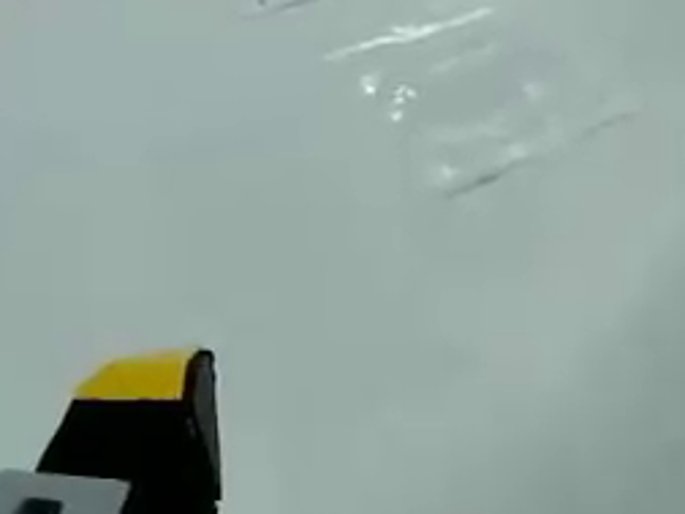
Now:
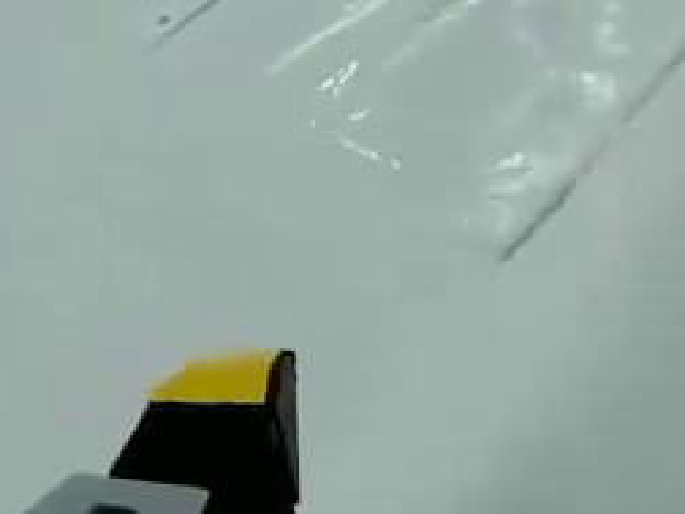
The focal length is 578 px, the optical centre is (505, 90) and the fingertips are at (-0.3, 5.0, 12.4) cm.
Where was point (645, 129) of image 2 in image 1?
[581, 158]
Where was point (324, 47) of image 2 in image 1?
[375, 53]
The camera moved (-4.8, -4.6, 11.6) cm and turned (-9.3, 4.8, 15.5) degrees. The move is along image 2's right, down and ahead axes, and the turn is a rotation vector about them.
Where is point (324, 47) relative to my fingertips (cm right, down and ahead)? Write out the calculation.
Match in image 1: (375, 53)
Lens distortion: small
With the camera's turn undone = (375, 53) rotated by (9.3, -4.8, -15.5) degrees = (302, 1)
Shift in y = 1 - 47 = -46 px
Pixels from centre = 1 - 90 = -89 px
Depth = (focal length * move down - pixels from centre * move ahead) / shift = (578 * (-4.6) - (-89) * 11.6) / (-46) = (-2658.8 - (-1032.4)) / (-46) = -1626.4 / (-46) = 35.4 cm
Right of the camera ~ -11.5 cm
Down from the camera ~ -2.7 cm
Offset = (right, down, depth) - fingertips = (-11.5, -2.7, 35.4) - (-0.3, 5.0, 12.4) = (-11.2, -7.7, 23.0) cm
Is that point where the fingertips would close? no
